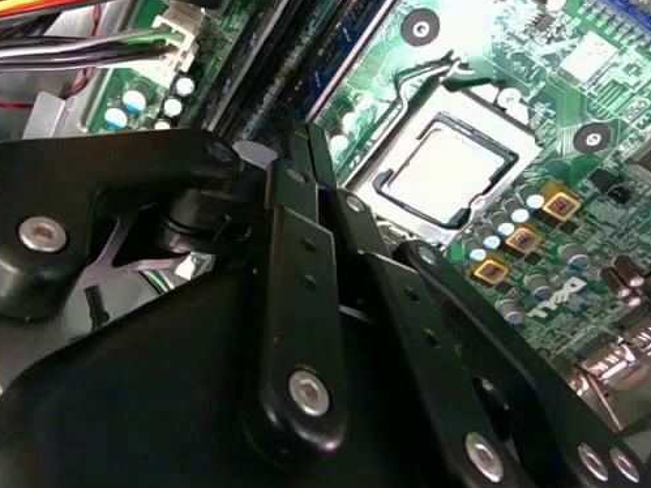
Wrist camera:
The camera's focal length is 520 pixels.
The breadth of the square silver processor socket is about 6 cm.
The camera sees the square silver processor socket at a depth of 18 cm.
